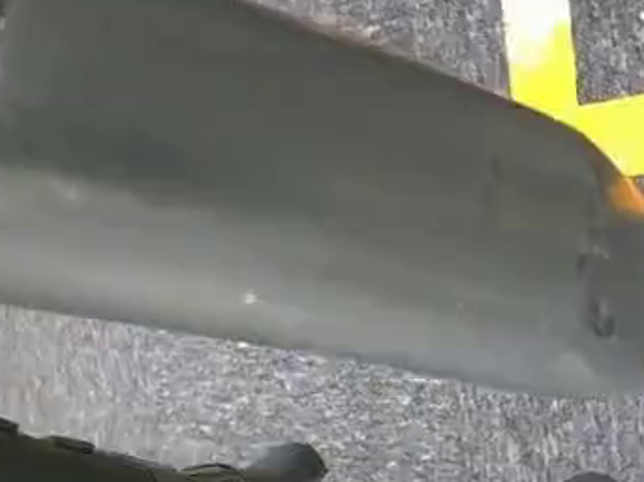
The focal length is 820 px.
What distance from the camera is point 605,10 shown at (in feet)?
1.927

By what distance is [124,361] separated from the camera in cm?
106.5

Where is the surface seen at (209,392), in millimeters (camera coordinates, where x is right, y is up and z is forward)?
(-128, -177, 953)

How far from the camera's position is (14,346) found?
1255mm

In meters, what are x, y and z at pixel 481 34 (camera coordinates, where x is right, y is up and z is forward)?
(0.131, 0.167, 0.661)

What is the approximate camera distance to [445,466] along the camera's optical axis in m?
0.727

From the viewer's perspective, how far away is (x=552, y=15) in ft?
2.022

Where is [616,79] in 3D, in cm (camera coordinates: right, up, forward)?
(21.7, 11.9, 58.5)

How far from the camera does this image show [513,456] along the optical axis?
2.216 ft

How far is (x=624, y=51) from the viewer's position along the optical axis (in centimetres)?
58.0

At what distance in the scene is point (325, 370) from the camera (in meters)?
0.826

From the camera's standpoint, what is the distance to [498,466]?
2.257 ft

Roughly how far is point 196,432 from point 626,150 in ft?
2.027
